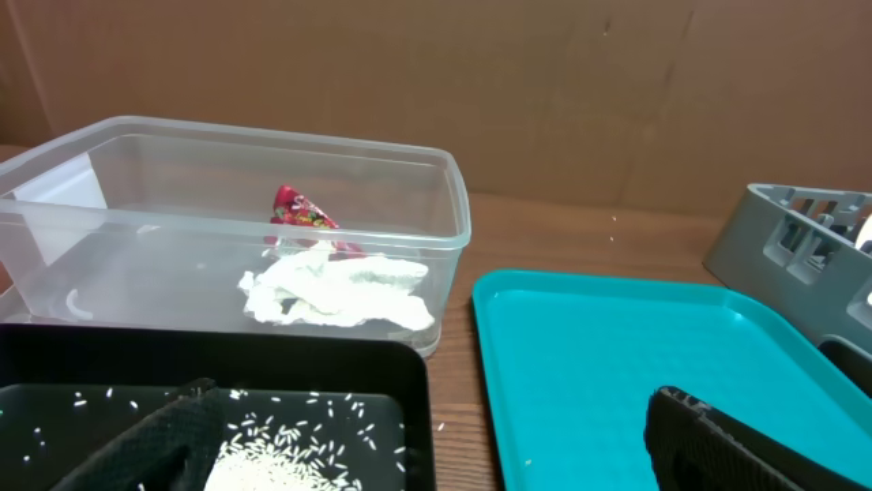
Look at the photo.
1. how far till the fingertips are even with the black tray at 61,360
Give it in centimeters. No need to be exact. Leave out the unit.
14
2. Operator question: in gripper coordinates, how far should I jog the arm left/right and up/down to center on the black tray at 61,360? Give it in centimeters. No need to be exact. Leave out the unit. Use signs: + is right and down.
[-23, 11]
